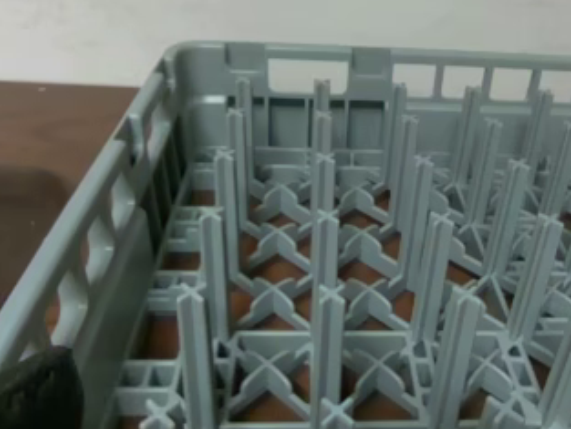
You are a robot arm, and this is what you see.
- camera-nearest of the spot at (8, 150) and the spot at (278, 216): The spot at (278, 216)
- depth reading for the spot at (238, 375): 29.8 cm
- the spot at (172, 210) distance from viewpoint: 40.4 cm
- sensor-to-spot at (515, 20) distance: 55.9 cm
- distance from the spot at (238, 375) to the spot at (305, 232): 12.1 cm
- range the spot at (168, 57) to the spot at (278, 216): 13.3 cm
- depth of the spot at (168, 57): 41.7 cm
